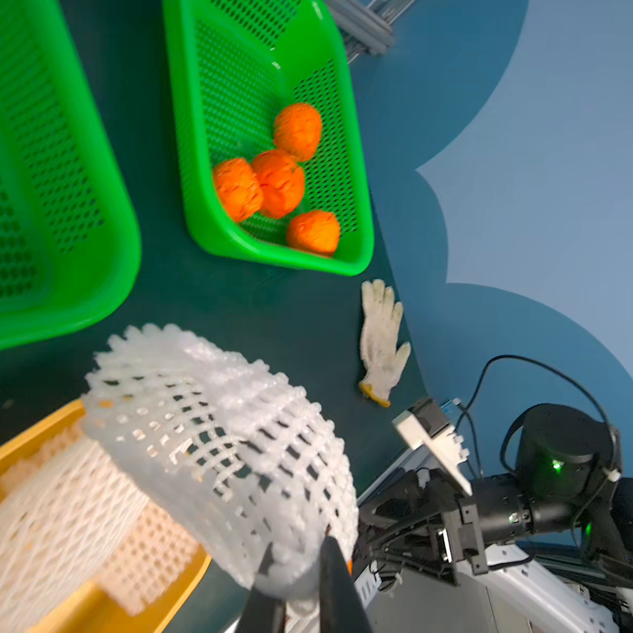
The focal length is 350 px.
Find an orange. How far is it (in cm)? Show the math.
Position in the image: (297, 122)
Edges: (274, 131), (321, 133)
Size in pixels = sqrt((321 - 274)^2 + (133 - 131)^2) = 47 px
Physical size ≈ 6.3 cm
Distance = focal length * physical size / size in pixels = 350 * 6.3 / 47 = 46.9 cm
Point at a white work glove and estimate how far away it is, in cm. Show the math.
Position in the image: (385, 361)
Edges: (384, 406), (386, 287)
Size in pixels = sqrt((386 - 384)^2 + (406 - 287)^2) = 119 px
Physical size ≈ 20.1 cm
Distance = focal length * physical size / size in pixels = 350 * 20.1 / 119 = 59.1 cm
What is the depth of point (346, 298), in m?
0.575
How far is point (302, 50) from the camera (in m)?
0.502
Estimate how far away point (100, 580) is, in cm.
26.7
